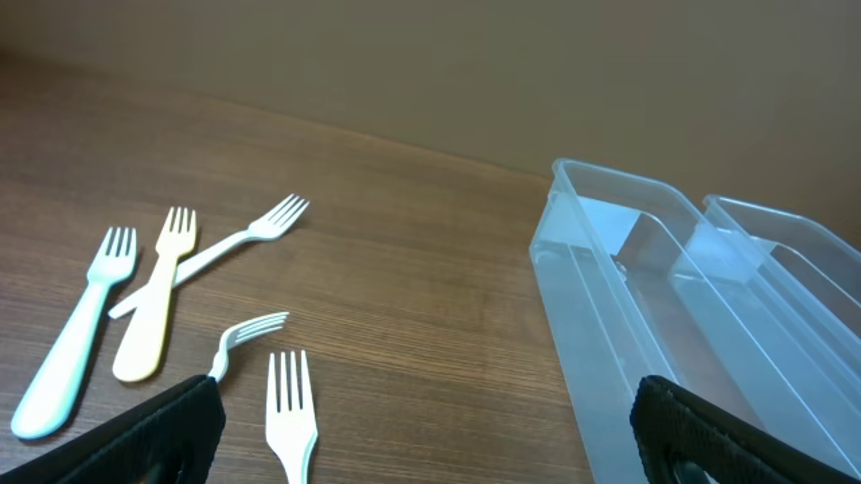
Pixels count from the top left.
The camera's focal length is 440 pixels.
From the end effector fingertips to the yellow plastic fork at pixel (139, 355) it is 22.9 cm.
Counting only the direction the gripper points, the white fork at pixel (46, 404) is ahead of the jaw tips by 8.7 cm.
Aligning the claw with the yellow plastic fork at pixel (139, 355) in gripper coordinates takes 16.8 cm left and 9.5 cm down.
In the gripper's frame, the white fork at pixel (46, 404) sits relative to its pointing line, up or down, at 9.5 cm down.
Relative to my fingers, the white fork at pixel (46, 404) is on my left.
